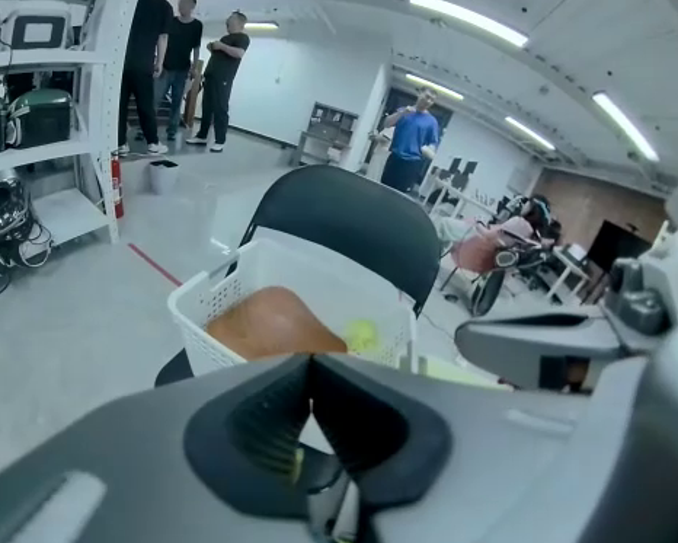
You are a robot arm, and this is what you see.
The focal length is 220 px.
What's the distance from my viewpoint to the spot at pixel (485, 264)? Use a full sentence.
Measured from the camera, the spot at pixel (485, 264) is 168.1 cm away.
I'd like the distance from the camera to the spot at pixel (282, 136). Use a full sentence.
The distance from the camera to the spot at pixel (282, 136) is 373.7 cm.
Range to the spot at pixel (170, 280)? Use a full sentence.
In camera coordinates, the spot at pixel (170, 280) has a depth of 94.9 cm.
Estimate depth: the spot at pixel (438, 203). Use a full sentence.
In camera coordinates, the spot at pixel (438, 203) has a depth of 394.8 cm.
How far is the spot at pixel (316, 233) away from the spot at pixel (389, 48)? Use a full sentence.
Measured in 3D, the distance from the spot at pixel (316, 233) to the spot at pixel (389, 48) is 453.6 cm.
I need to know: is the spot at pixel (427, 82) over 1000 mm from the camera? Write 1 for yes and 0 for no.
1
